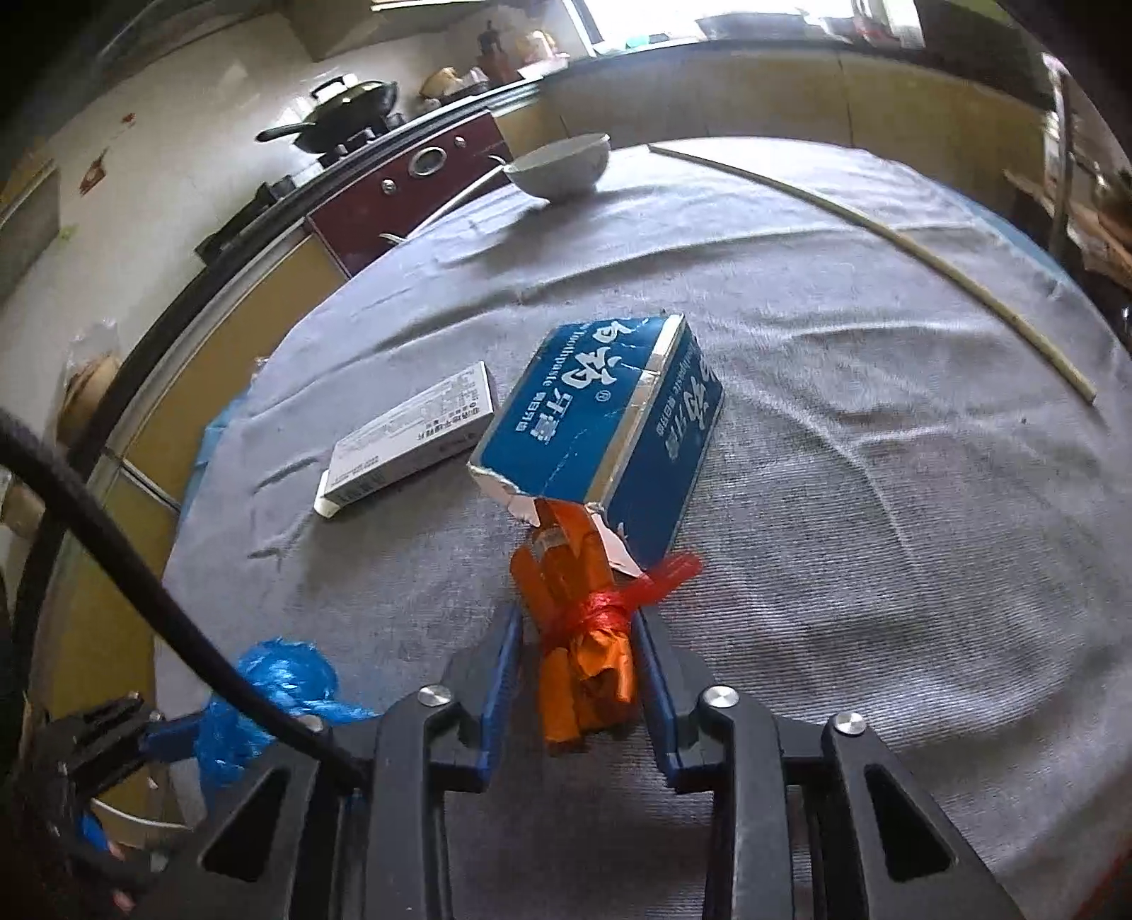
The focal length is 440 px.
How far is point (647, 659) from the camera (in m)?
0.093
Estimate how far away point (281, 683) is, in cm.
10.8
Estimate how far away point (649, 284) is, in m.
0.236
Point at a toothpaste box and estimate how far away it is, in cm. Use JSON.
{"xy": [607, 423], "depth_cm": 13.2}
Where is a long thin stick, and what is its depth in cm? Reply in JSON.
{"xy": [893, 234], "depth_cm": 19.1}
